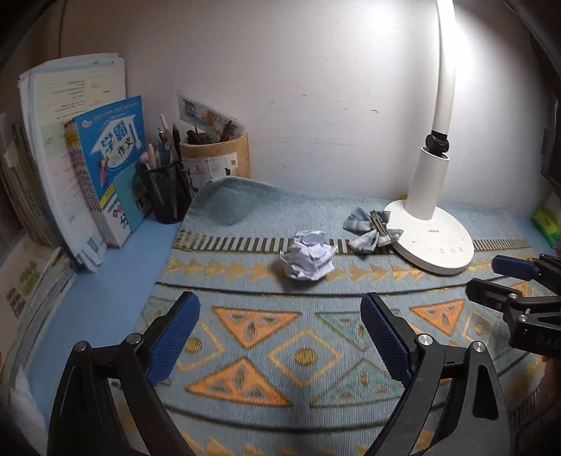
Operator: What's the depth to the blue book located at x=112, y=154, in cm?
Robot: Somewhere near 22.5 cm.
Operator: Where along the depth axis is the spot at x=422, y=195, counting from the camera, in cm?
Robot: 25.0 cm.
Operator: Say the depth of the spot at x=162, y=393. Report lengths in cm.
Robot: Around 12.2 cm.
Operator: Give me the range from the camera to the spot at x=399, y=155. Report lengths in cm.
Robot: 29.0 cm, roughly.
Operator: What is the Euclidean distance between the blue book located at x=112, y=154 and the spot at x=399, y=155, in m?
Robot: approx 0.435 m
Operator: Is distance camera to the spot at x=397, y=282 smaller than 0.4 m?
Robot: yes
